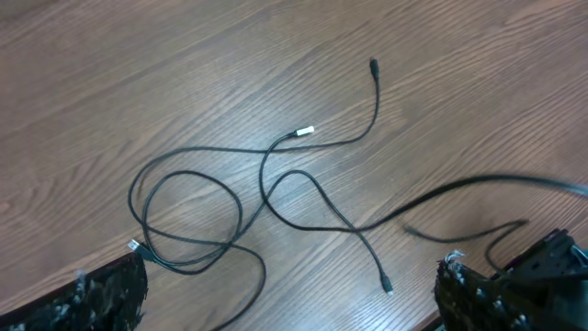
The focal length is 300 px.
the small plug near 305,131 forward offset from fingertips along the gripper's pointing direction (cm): 39.1
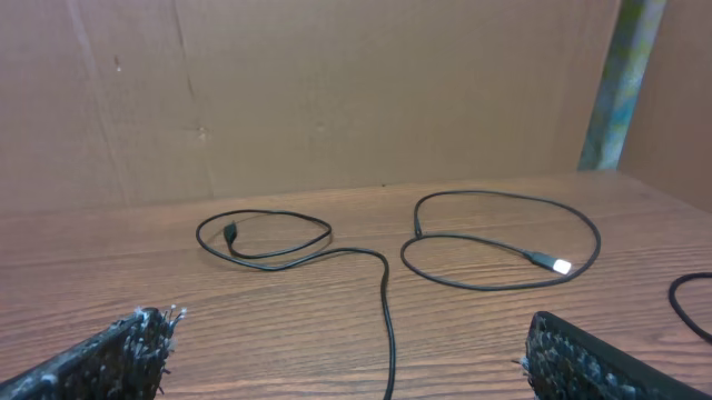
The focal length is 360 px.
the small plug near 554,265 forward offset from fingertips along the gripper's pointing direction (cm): 26.9
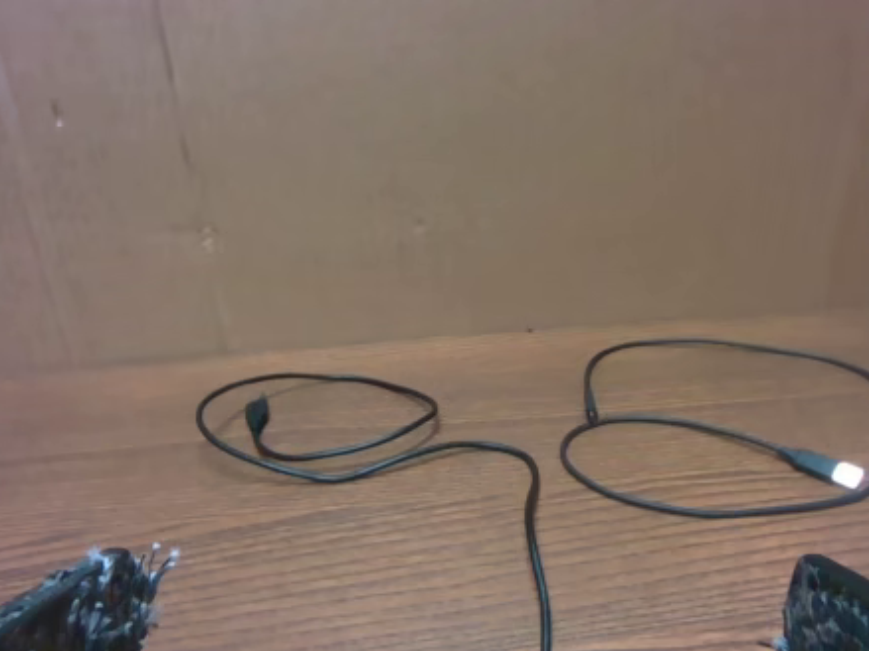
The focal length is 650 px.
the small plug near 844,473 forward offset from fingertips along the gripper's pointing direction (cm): 26.8
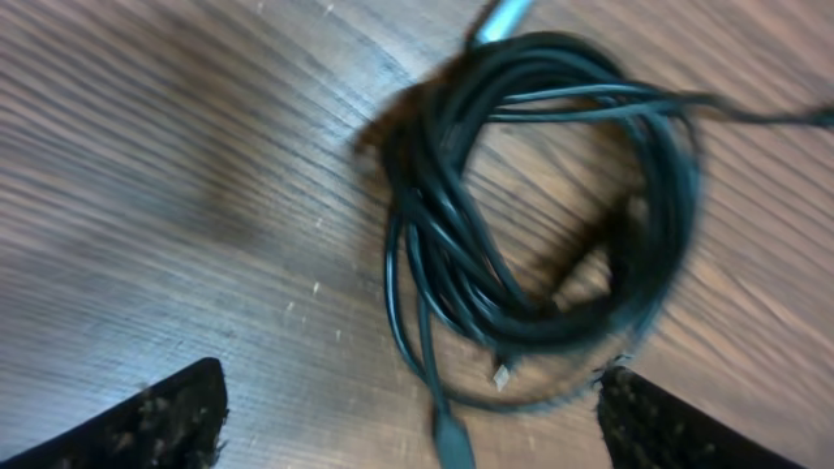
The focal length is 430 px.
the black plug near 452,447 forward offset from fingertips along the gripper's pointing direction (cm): 4.6
